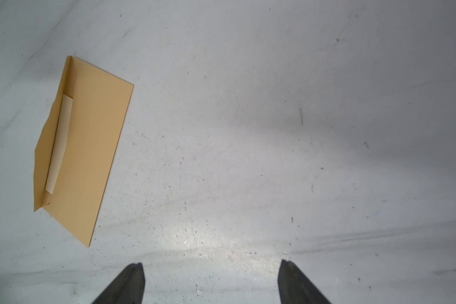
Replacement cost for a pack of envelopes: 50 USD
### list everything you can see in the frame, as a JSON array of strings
["tan envelope", "white paper inside the envelope", "grey-white marked surface", "two dark gripper fingers"]

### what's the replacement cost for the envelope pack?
50 USD

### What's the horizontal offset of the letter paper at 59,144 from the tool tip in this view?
left 21.5 cm

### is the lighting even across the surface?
Not quite, there's a soft bright glare near the bottom and dimmer patches elsewhere.

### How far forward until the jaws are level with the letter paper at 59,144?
19.6 cm

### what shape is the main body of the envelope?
It's a long rectangle, lying at an angle.

